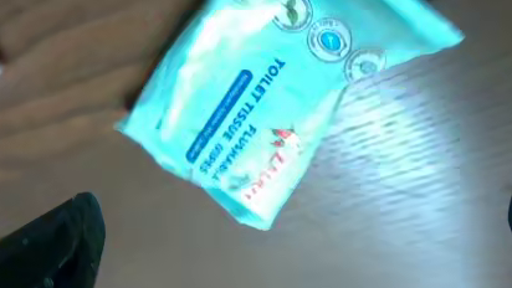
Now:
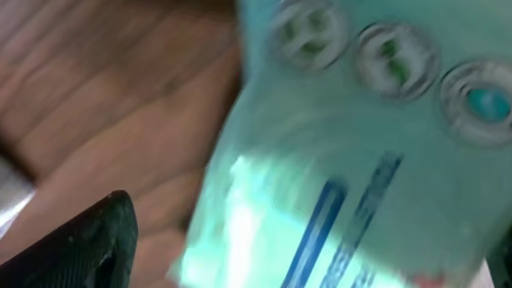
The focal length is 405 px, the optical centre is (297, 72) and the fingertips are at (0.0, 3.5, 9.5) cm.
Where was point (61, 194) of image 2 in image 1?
[24, 73]
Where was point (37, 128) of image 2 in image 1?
[12, 21]
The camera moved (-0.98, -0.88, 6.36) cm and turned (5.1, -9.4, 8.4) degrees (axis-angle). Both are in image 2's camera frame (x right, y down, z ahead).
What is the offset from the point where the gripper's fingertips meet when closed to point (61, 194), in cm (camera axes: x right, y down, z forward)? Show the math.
Match in image 1: (24, 73)
Lens distortion: small
Corrected for the turn = (24, 73) rotated by (-5.1, 9.4, -8.4) degrees = (115, 140)
Parallax in x = 115 − 61 = 54 px
Pixels from centre = 115 − 297 = -182 px
Depth = (focal length × move right − pixels from centre × move ahead) / parallax = (405 × (-0.98) − (-182) × 6.36) / 54 = (-396.9 − (-1157.52)) / 54 = 760.62 / 54 = 14.1 cm
Right of the camera = (x − centre x) × depth / focal length = (61 − 297) × 14.1 / 405 = -8.2 cm
Down from the camera = (y − centre y) × depth / focal length = (194 − 72) × 14.1 / 405 = 4.2 cm
Offset = (right, down, depth) − fingertips = (-8.2, 4.2, 14.1) − (0.0, 3.5, 9.5) = (-8.2, 0.7, 4.6) cm
Between the fingers? no
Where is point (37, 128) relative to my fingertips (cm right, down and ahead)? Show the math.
Match in image 1: (12, 21)
Lens distortion: small
Corrected for the turn = (12, 21) rotated by (-5.1, 9.4, -8.4) degrees = (101, 94)
Parallax in x = 101 − 37 = 64 px
Pixels from centre = 101 − 297 = -196 px
Depth = (focal length × move right − pixels from centre × move ahead) / parallax = (405 × (-0.98) − (-196) × 6.36) / 64 = (-396.9 − (-1246.56)) / 64 = 849.66 / 64 = 13.3 cm
Right of the camera = (x − centre x) × depth / focal length = (37 − 297) × 13.3 / 405 = -8.5 cm
Down from the camera = (y − centre y) × depth / focal length = (128 − 72) × 13.3 / 405 = 1.8 cm
Offset = (right, down, depth) − fingertips = (-8.5, 1.8, 13.3) − (0.0, 3.5, 9.5) = (-8.5, -1.7, 3.8) cm
Between the fingers? no
